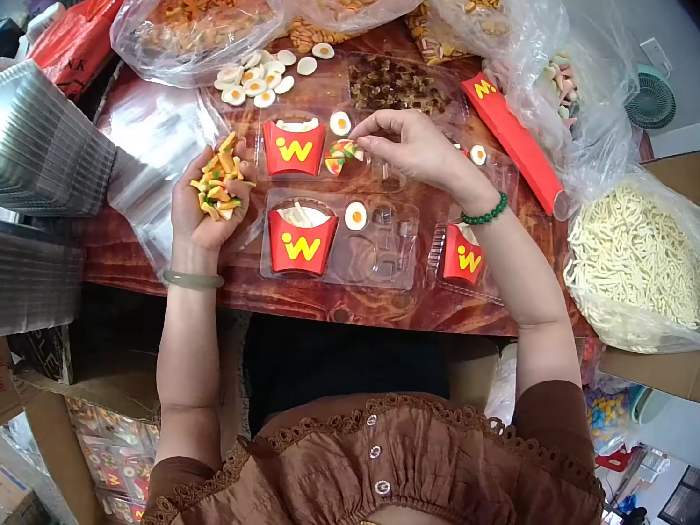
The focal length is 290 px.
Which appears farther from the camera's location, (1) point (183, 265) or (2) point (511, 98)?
(2) point (511, 98)

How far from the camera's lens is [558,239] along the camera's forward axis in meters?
0.464

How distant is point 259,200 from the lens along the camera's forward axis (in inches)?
14.00

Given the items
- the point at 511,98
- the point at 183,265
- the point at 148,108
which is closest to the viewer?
the point at 183,265

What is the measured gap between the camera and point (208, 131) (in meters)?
0.336

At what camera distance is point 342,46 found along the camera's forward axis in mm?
380

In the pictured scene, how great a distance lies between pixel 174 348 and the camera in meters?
0.268

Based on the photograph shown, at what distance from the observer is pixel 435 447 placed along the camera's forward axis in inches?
7.93

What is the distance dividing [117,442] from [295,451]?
57.8 centimetres

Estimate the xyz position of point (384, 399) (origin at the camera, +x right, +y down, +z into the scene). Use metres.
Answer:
(0.034, 0.126, 0.243)

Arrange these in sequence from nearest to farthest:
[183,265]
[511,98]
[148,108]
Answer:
[183,265] < [148,108] < [511,98]

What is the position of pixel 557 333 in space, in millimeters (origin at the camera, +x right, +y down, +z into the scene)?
(238, 77, 257)

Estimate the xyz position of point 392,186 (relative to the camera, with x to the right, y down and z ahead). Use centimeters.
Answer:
(6.0, -10.5, 38.7)

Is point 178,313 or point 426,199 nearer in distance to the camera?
point 178,313

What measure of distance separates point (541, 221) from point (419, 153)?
36.0 cm

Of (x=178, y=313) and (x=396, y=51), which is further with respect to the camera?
(x=396, y=51)

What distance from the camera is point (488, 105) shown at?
0.399 meters

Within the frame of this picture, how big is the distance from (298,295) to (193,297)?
13.4cm

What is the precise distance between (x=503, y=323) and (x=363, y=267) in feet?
0.904

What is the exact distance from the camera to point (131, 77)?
0.306 m

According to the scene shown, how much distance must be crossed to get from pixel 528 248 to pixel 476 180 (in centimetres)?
8.9

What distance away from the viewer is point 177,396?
10.38 inches

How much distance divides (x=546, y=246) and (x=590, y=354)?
1128mm
